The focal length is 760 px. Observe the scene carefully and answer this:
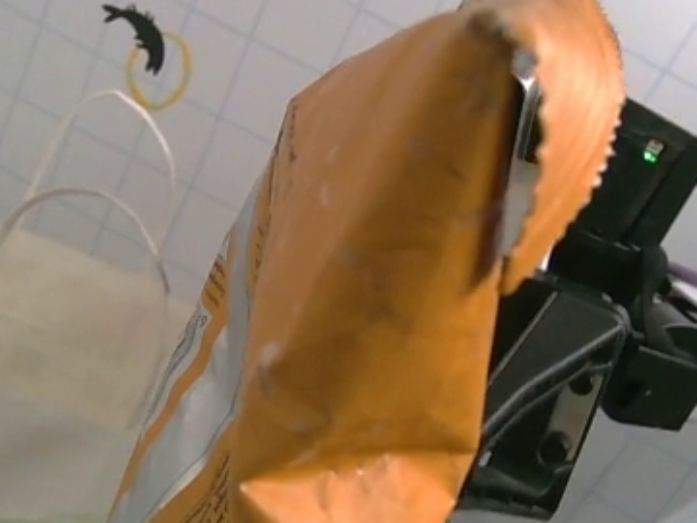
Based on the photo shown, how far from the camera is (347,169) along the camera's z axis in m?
0.073

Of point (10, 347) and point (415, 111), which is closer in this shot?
point (415, 111)

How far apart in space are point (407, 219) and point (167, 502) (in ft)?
0.220

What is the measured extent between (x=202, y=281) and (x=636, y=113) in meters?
0.588

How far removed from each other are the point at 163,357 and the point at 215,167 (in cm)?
36.8

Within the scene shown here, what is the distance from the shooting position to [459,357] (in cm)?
6.9

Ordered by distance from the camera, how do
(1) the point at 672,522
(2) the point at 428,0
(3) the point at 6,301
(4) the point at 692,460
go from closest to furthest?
(3) the point at 6,301, (1) the point at 672,522, (2) the point at 428,0, (4) the point at 692,460

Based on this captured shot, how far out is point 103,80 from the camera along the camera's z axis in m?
0.763

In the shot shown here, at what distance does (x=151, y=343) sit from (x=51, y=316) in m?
0.065

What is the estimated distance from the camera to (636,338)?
1.106ft

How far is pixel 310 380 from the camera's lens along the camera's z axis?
6.7 centimetres

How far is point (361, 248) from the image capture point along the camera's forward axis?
0.066 m

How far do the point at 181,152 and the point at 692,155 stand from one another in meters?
0.562

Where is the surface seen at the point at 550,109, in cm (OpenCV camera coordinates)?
(1.7, -1.3, 6.4)

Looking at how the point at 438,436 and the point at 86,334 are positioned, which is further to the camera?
the point at 86,334

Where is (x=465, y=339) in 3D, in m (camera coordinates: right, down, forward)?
(0.010, 0.007, 0.068)

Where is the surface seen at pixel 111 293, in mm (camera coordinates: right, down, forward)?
(-143, 19, 450)

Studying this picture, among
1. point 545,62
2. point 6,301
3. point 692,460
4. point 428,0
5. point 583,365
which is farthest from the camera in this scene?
point 692,460

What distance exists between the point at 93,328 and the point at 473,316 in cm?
42.4

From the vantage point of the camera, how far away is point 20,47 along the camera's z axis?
764mm

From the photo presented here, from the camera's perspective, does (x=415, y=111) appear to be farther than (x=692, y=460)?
No

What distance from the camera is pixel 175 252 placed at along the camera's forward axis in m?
0.806

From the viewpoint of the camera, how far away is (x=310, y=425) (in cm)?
6.7
